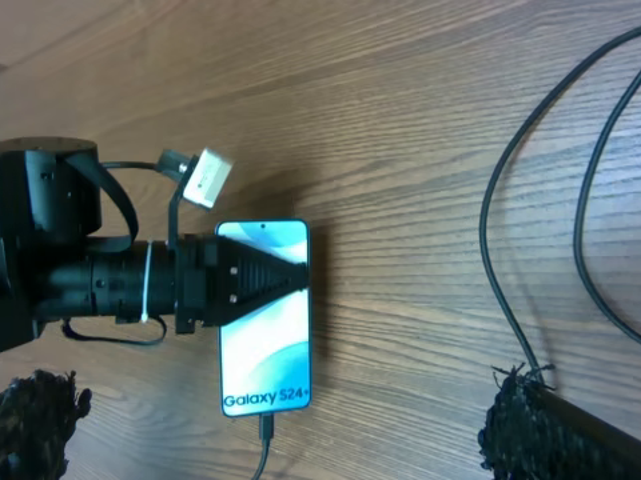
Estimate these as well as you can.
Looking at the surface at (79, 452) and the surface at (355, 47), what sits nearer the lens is the surface at (355, 47).
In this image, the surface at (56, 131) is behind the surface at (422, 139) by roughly thirteen inches.
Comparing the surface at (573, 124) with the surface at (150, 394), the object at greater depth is the surface at (150, 394).
